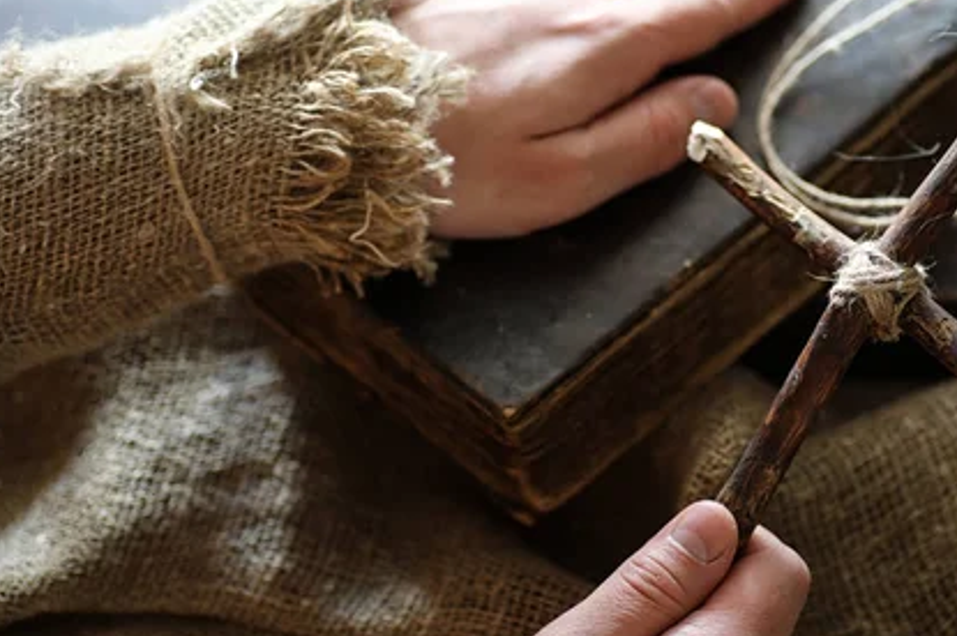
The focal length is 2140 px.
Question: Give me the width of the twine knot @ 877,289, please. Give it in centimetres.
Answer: 2.5 cm

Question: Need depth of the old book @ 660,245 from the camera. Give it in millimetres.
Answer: 668 mm

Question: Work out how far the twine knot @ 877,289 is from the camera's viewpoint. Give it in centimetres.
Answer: 56.9 cm

